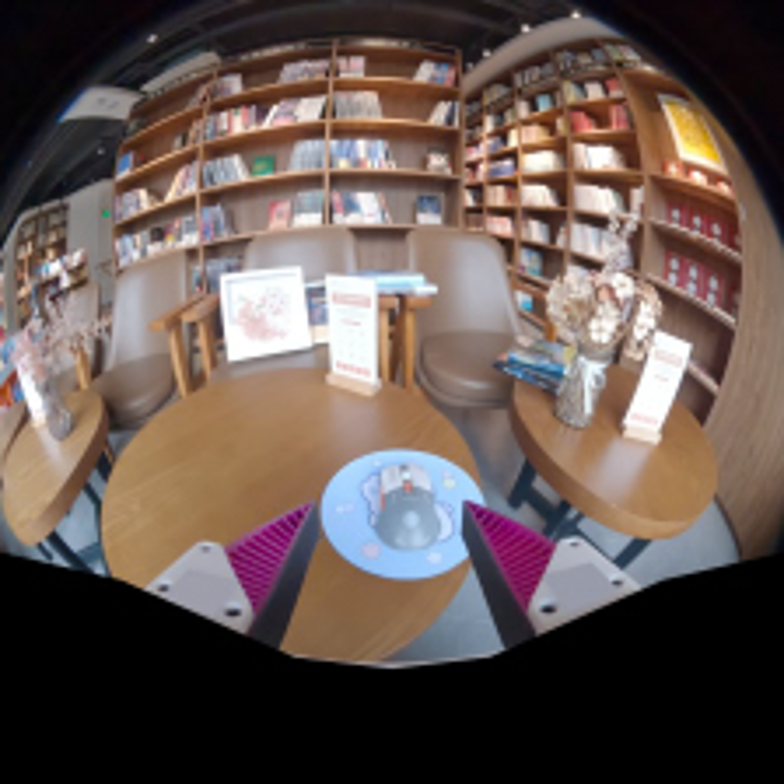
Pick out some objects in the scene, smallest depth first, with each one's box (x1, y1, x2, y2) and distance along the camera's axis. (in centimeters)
- glass vase: [553, 346, 612, 427]; 47.9 cm
- white sign stand: [326, 276, 382, 396]; 51.1 cm
- blue book: [494, 360, 560, 392]; 62.5 cm
- blue book: [504, 340, 574, 374]; 65.4 cm
- blue book: [357, 270, 427, 287]; 83.8 cm
- white framed picture: [220, 266, 312, 360]; 91.1 cm
- brown leather chair: [182, 224, 357, 382]; 103.8 cm
- brown leather chair: [406, 228, 525, 406]; 118.2 cm
- blue book: [340, 192, 364, 224]; 165.5 cm

